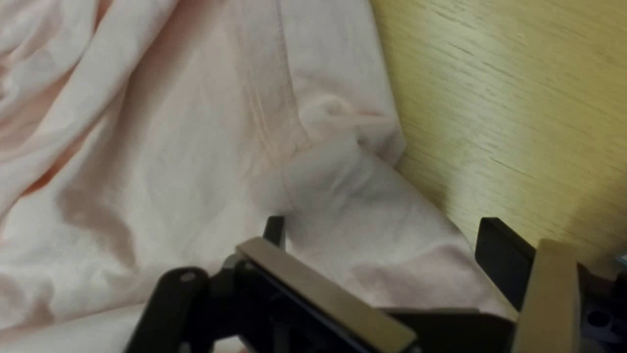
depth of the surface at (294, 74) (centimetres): 18.0
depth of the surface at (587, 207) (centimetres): 18.8
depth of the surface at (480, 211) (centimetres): 19.0
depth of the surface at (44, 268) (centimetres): 20.2
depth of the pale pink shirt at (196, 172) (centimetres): 19.4
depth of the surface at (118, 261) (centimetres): 20.1
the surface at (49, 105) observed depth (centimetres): 18.9
